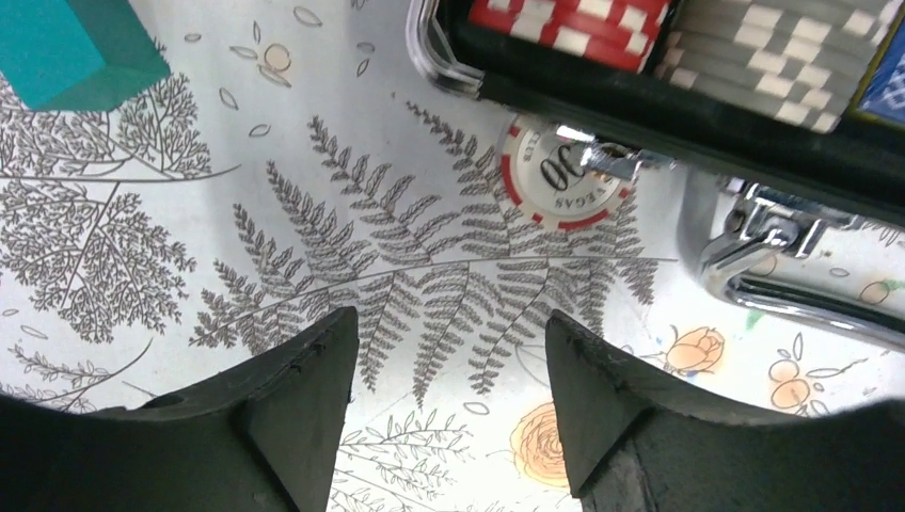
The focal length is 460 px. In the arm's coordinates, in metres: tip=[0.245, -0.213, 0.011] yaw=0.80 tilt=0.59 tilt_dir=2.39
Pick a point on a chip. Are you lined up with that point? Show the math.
Chip: at (567, 197)
Where the gripper would land: (448, 313)
Gap right in the picture ≈ 0.035 m
Gap up in the picture ≈ 0.040 m
Picture right, in the arm's axes = (cos(yaw), sin(yaw)) = (cos(0.80), sin(0.80)) = (0.697, 0.717)
Picture up, in the arm's axes = (-sin(yaw), cos(yaw)) = (-0.717, 0.697)
Move = gap right × picture right + gap up × picture up = 0.035 × (0.697, 0.717) + 0.040 × (-0.717, 0.697) = (-0.004, 0.053) m
Goal = tip + move = (0.245, -0.213) + (-0.004, 0.053) = (0.241, -0.160) m
Distance to move = √((-0.004)² + 0.053²) = 0.053 m
Lined up (within 0.02 m)? 0.053 ≥ 0.02, so no
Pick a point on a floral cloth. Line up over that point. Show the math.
Floral cloth: at (281, 192)
Where the gripper would land: (448, 313)
Gap right in the picture ≈ -0.052 m
Gap up in the picture ≈ 0.040 m
Picture right, in the arm's axes = (cos(yaw), sin(yaw)) = (cos(0.80), sin(0.80)) = (0.697, 0.717)
Picture up, in the arm's axes = (-sin(yaw), cos(yaw)) = (-0.717, 0.697)
Move = gap right × picture right + gap up × picture up = -0.052 × (0.697, 0.717) + 0.040 × (-0.717, 0.697) = (-0.065, -0.009) m
Goal = tip + move = (0.245, -0.213) + (-0.065, -0.009) = (0.180, -0.222) m
Distance to move = √((-0.065)² + (-0.009)²) = 0.066 m
Lined up to begin with (within 0.02 m)? 0.066 ≥ 0.02, so no
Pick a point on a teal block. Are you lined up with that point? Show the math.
Teal block: at (80, 56)
Where the gripper would land: (448, 313)
Gap right in the picture ≈ -0.087 m
Gap up in the picture ≈ 0.076 m
Picture right, in the arm's axes = (cos(yaw), sin(yaw)) = (cos(0.80), sin(0.80)) = (0.697, 0.717)
Picture up, in the arm's axes = (-sin(yaw), cos(yaw)) = (-0.717, 0.697)
Move = gap right × picture right + gap up × picture up = -0.087 × (0.697, 0.717) + 0.076 × (-0.717, 0.697) = (-0.115, -0.009) m
Goal = tip + move = (0.245, -0.213) + (-0.115, -0.009) = (0.130, -0.222) m
Distance to move = √((-0.115)² + (-0.009)²) = 0.115 m
Lined up (within 0.02 m)? 0.115 ≥ 0.02, so no
